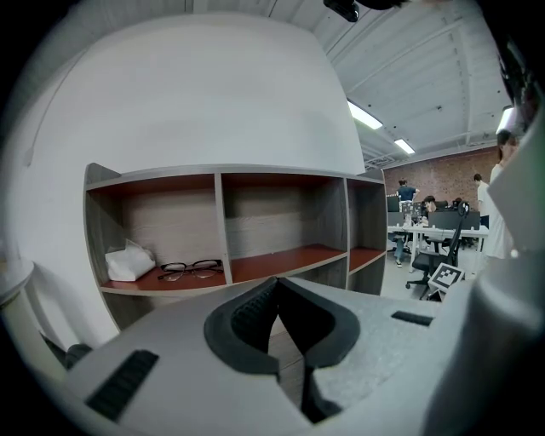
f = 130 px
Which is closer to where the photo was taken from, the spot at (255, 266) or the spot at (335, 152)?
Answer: the spot at (255, 266)
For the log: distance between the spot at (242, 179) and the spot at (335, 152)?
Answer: 429 mm
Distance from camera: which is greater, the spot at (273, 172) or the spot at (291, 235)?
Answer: the spot at (291, 235)
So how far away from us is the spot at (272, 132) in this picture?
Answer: 376 mm
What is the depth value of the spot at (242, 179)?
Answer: 267 mm
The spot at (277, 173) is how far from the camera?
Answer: 247 mm
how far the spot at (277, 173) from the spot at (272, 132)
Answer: 229 mm
